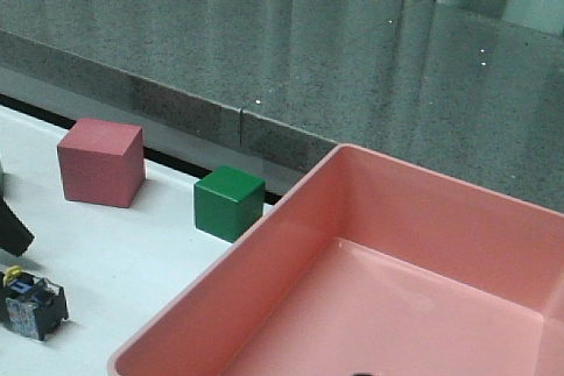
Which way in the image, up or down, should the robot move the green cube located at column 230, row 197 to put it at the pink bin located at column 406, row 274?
down
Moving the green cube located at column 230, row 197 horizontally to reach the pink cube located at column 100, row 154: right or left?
left
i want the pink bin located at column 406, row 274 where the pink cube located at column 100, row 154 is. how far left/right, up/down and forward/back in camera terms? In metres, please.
left: 0.284 metres; up: 0.111 metres; back: 0.017 metres
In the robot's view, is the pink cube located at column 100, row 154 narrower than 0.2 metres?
yes
